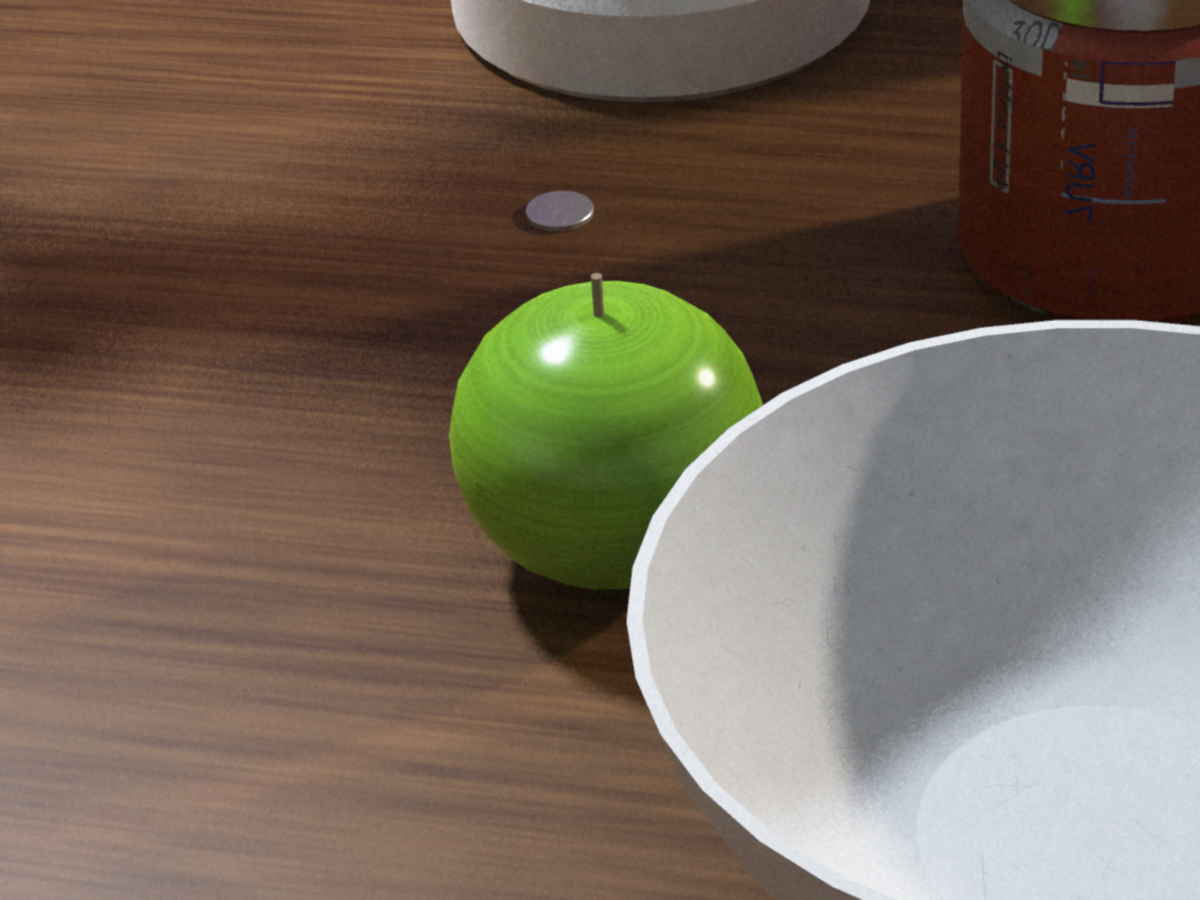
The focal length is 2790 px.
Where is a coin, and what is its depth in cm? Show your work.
Pixel: (559, 211)
Opposite edges: (526, 211), (593, 211)
Apparent size = 593 − 526 = 67 px
Physical size ≈ 1.9 cm
Distance from the camera = focal length × physical size ÷ apparent size = 2790 × 1.9 ÷ 67 = 79.1 cm
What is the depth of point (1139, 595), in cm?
61.9
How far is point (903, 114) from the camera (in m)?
0.83
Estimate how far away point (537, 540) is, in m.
0.62
